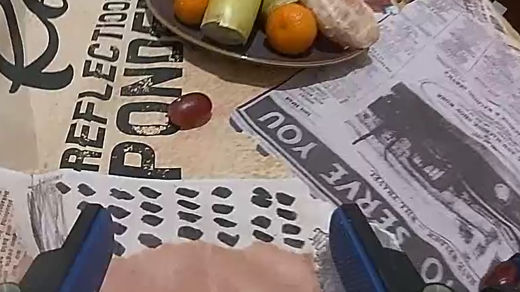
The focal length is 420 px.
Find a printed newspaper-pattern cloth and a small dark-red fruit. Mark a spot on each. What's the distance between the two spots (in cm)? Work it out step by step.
Printed newspaper-pattern cloth: pixel (19, 47), depth ≈ 28.8 cm
Small dark-red fruit: pixel (189, 111), depth ≈ 25.4 cm
Difference in the image plane ≈ 14.2 cm
Depth difference = 28.8 − 25.4 = 3.4 cm
Distance = √(difference in the image plane² + depth difference²) = √(14.2² + 3.4²) = 14.6 cm
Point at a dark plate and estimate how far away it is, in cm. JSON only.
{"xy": [169, 13], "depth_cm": 31.6}
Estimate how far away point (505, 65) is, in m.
0.349
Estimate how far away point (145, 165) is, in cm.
23.5
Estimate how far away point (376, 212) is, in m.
0.222
